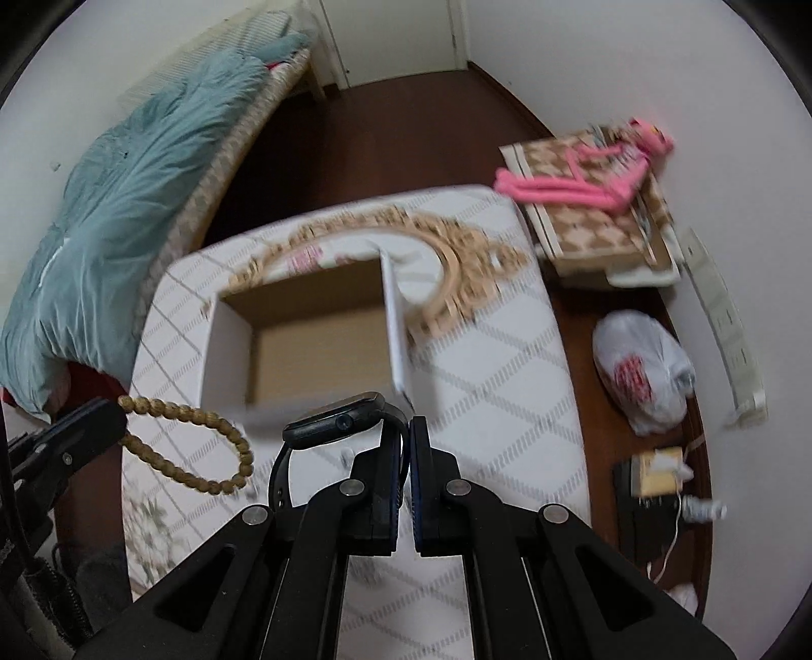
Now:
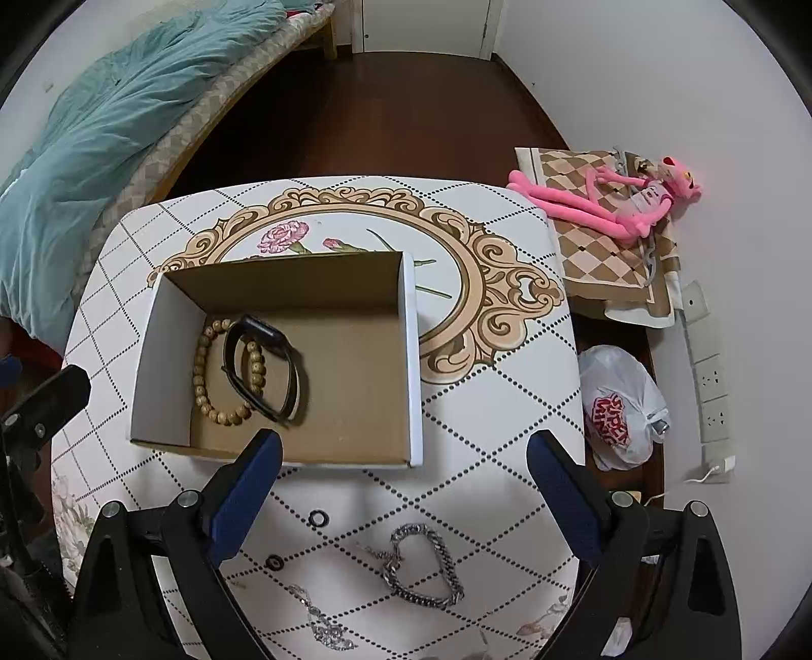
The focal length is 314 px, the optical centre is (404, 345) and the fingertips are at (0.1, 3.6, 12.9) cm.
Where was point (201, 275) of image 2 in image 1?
[247, 297]
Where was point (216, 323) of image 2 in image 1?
[261, 333]
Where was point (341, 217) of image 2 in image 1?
[346, 238]
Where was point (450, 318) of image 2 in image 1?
[435, 294]
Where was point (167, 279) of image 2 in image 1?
[223, 303]
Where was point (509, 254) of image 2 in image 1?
[479, 238]
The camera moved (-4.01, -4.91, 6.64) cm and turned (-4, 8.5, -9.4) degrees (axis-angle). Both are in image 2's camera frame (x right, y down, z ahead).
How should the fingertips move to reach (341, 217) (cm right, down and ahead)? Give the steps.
In image 1: (346, 238)
Lens distortion: small
Without the rotation = (346, 238) rotated by (4, -8.5, 9.4) degrees = (316, 196)
Disparity in x = 316 − 341 = -25 px
Pixels from centre = 316 − 404 = -88 px
Depth = (focal length × move right − pixels from centre × move ahead) / disparity = (314 × (-4.01) − (-88) × 6.64) / (-25) = (-1259.14 − (-584.32)) / (-25) = -674.82 / (-25) = 27.0 cm
Right of the camera ≈ -5.8 cm
Down from the camera ≈ -11.9 cm
Offset = (right, down, depth) − fingertips = (-5.8, -11.9, 27.0) − (0.1, 3.6, 12.9) = (-5.9, -15.5, 14.1) cm
Between the fingers? no
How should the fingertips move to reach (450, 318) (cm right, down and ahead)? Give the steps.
In image 1: (435, 294)
Lens distortion: small
Without the rotation = (435, 294) rotated by (4, -8.5, 9.4) degrees = (398, 274)
Disparity in x = 398 − 450 = -52 px
Pixels from centre = 398 − 404 = -6 px
Depth = (focal length × move right − pixels from centre × move ahead) / disparity = (314 × (-4.01) − (-6) × 6.64) / (-52) = (-1259.14 − (-39.84)) / (-52) = -1219.3 / (-52) = 23.4 cm
Right of the camera = (x − centre x) × depth / focal length = (450 − 404) × 23.4 / 314 = 3.4 cm
Down from the camera = (y − centre y) × depth / focal length = (318 − 345) × 23.4 / 314 = -2.0 cm
Offset = (right, down, depth) − fingertips = (3.4, -2.0, 23.4) − (0.1, 3.6, 12.9) = (3.3, -5.6, 10.5) cm
Between the fingers? no
